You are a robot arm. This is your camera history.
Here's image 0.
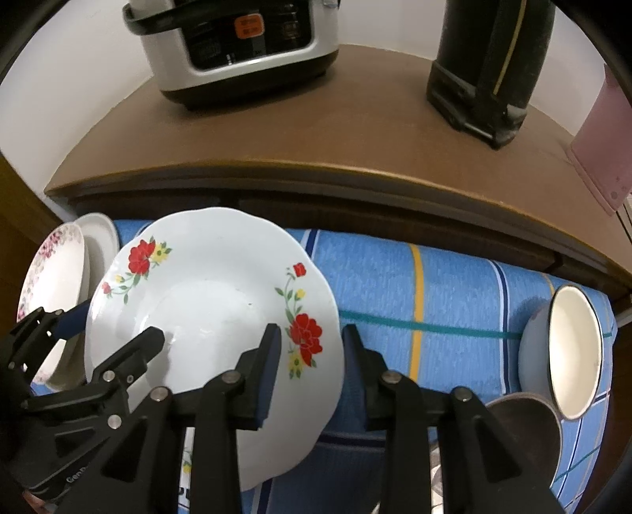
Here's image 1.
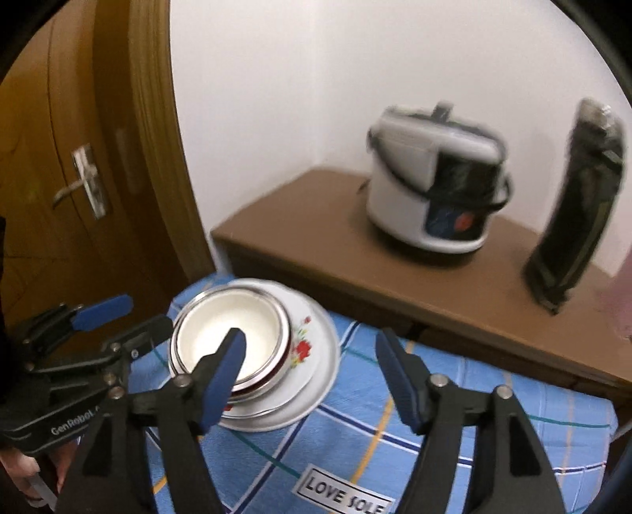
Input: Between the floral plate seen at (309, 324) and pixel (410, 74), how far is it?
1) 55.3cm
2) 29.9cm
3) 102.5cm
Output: 1) 55.3cm
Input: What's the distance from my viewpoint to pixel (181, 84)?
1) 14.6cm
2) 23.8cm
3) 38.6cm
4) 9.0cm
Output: 2) 23.8cm
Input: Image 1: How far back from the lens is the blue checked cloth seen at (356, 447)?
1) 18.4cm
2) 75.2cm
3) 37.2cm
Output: 1) 18.4cm
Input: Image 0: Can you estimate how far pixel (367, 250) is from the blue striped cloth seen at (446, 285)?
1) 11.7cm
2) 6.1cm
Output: 2) 6.1cm
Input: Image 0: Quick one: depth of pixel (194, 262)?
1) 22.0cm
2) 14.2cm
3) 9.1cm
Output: 2) 14.2cm
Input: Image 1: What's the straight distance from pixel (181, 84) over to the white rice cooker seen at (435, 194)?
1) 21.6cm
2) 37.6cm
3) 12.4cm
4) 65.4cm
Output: 2) 37.6cm
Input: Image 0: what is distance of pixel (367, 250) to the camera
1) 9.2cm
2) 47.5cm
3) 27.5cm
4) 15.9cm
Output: 4) 15.9cm
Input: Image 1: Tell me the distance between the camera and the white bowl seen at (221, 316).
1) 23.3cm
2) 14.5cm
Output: 1) 23.3cm
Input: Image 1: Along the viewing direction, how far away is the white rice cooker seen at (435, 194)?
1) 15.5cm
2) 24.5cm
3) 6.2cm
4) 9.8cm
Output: 2) 24.5cm
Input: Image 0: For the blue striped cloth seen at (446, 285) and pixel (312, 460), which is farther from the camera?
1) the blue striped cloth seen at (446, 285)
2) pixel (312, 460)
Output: 1) the blue striped cloth seen at (446, 285)
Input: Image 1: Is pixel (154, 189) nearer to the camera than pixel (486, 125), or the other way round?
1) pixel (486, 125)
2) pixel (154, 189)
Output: 2) pixel (154, 189)
